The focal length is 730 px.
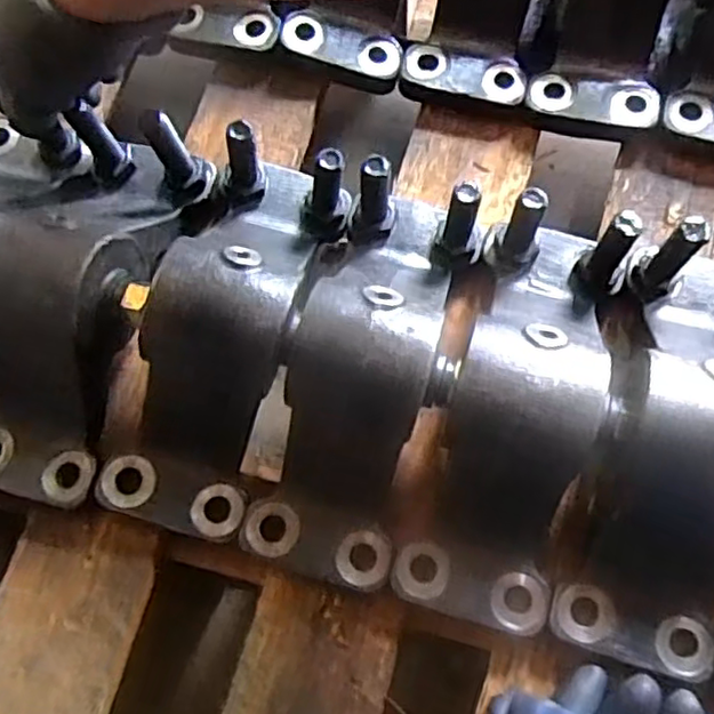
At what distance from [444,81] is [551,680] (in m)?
0.360

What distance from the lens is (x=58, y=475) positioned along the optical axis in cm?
40.1

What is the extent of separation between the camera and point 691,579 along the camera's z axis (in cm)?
36.5

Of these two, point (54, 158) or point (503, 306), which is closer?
point (503, 306)

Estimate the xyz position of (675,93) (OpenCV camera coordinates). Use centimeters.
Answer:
(19.9, -16.4, 45.2)

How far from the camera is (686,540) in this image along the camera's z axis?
0.357 m

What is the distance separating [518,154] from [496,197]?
0.110ft

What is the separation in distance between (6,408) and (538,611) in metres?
0.308

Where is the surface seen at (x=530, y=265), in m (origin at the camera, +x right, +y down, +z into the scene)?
(0.102, -0.053, 0.424)

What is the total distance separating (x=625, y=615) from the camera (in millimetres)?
371

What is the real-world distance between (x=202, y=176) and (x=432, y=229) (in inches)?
5.77

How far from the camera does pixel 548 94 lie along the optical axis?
1.525ft

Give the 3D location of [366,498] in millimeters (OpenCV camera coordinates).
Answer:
(5, 75, 385)

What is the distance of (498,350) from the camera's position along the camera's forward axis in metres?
0.344

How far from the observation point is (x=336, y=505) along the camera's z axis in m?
0.387

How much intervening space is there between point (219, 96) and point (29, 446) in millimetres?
259

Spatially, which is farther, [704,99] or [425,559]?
[704,99]

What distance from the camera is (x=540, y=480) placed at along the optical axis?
0.354 m

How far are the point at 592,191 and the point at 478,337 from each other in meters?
0.313

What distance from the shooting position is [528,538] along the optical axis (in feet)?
1.219
